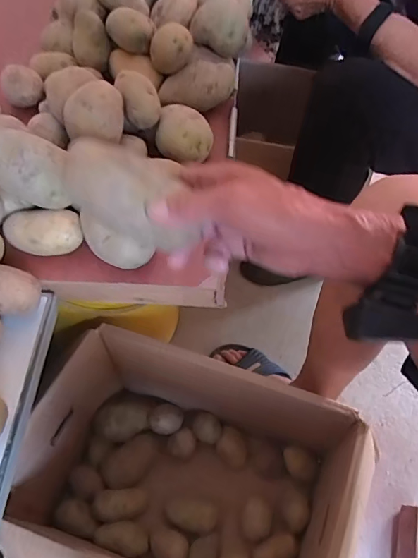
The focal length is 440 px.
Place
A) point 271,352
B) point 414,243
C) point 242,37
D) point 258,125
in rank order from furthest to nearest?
point 258,125 → point 271,352 → point 242,37 → point 414,243

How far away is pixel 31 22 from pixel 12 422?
0.833m

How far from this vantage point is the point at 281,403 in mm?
599

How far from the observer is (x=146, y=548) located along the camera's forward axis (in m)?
0.658

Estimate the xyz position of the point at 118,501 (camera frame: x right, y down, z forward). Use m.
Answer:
(-0.144, 0.355, 0.678)

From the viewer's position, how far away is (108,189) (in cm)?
34.9

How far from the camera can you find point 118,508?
0.673 metres

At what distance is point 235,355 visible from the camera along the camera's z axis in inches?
33.40

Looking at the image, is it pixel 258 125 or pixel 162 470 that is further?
pixel 258 125

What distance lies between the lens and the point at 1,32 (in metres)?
0.928

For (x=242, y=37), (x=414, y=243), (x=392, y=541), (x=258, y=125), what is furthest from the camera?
(x=258, y=125)

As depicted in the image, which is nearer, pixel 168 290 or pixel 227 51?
pixel 168 290

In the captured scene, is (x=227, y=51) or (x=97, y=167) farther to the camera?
(x=227, y=51)

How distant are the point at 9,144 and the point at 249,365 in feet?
1.771

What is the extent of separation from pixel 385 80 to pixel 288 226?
0.433m

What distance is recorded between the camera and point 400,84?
630 millimetres

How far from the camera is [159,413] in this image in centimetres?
74.6

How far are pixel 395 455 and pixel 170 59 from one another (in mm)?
724

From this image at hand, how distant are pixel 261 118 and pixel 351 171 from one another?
419 mm

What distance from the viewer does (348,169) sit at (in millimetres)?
736

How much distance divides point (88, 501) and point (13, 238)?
17.74 inches

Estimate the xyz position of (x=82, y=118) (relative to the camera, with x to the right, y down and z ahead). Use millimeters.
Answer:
(-132, -166, 499)

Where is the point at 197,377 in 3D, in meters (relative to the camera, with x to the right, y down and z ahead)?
(-0.017, 0.148, 0.643)
